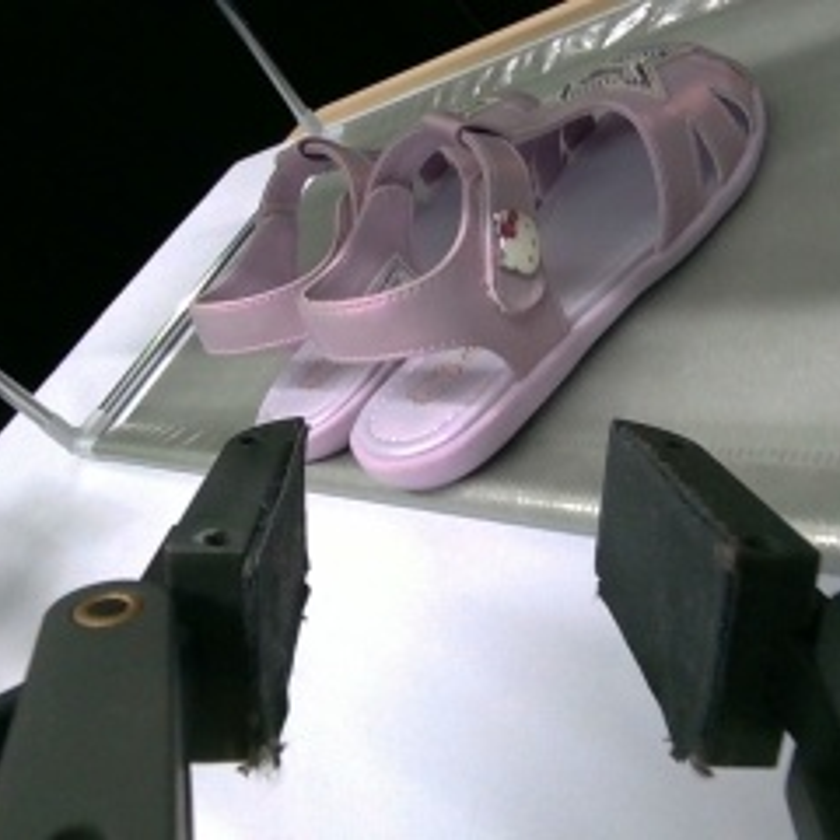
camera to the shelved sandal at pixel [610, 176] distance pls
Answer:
24.8 cm
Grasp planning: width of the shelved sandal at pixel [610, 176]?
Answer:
7.8 cm
